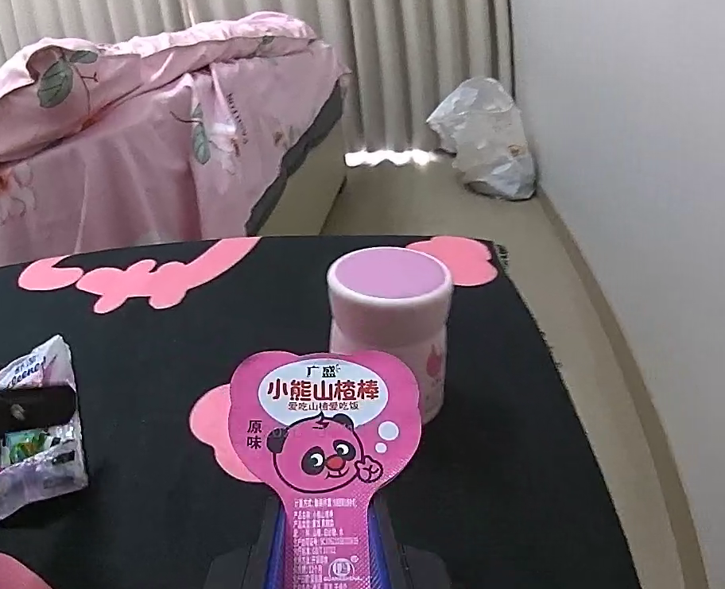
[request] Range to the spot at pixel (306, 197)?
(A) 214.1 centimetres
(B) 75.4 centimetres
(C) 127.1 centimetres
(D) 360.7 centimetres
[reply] (C) 127.1 centimetres
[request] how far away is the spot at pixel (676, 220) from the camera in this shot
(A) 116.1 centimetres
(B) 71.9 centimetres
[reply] (B) 71.9 centimetres
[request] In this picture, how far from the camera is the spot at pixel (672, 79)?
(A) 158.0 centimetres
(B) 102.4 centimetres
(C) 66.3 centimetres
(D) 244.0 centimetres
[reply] (C) 66.3 centimetres
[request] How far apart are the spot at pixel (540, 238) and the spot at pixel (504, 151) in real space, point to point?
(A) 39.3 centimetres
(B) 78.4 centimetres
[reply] (A) 39.3 centimetres
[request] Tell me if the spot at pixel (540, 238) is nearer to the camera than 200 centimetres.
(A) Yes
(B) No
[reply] (A) Yes
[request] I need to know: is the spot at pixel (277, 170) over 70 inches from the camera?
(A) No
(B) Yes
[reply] (A) No
